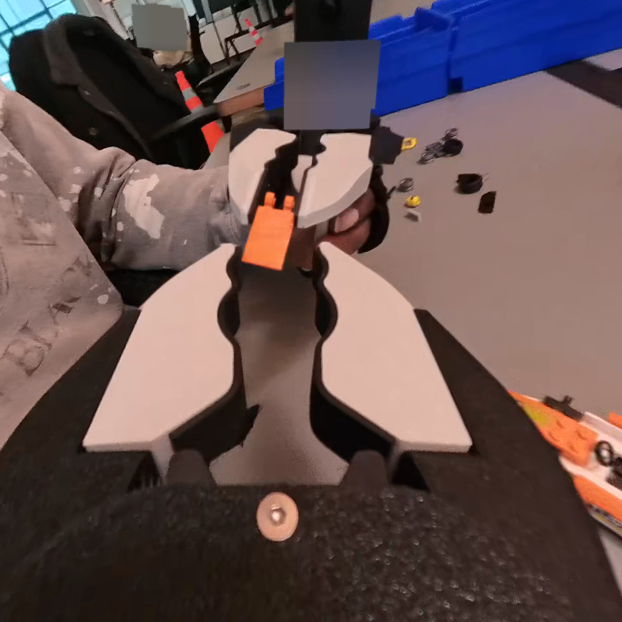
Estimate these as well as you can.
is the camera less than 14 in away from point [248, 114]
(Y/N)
N.
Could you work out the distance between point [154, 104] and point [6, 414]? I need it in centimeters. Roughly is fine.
120 cm.
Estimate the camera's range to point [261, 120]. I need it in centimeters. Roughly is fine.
22 cm.
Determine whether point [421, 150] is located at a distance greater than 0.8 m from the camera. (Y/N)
N.
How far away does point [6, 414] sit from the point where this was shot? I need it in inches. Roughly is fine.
9 in.
